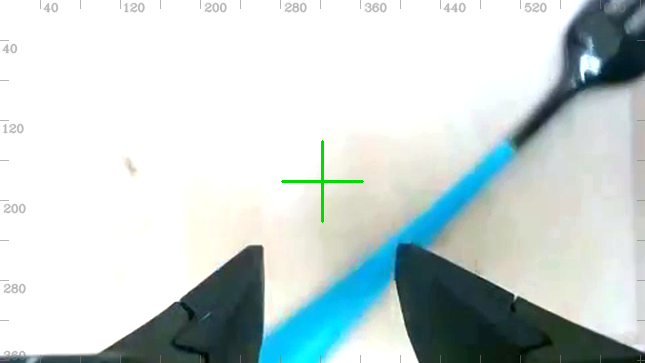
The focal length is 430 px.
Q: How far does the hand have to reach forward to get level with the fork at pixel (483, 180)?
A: 0.4 inches.
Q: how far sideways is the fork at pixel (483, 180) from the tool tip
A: Right by 1.6 inches.
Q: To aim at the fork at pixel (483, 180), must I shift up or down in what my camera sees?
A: Up.
